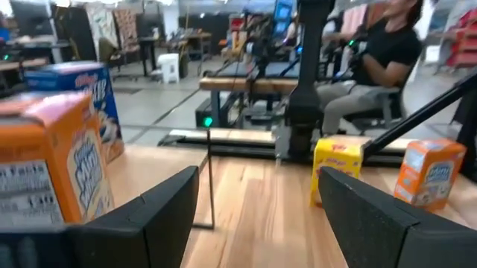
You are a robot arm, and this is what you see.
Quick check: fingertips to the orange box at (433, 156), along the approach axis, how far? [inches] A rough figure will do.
10 in.

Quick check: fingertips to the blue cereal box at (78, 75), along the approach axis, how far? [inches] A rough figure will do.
7 in.

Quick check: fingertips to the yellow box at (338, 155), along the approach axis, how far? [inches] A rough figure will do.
11 in.

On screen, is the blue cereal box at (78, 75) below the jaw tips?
No.

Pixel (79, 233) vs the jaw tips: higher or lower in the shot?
Lower.

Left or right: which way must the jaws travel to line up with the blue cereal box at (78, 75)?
Left.

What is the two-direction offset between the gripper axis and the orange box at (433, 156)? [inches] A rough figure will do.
12 in right; 4 in down.

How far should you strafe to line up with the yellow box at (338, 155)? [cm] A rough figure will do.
15 cm right.

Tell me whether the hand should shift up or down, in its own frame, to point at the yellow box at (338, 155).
Down.

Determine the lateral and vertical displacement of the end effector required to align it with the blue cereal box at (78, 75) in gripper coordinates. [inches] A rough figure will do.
7 in left; 1 in up.

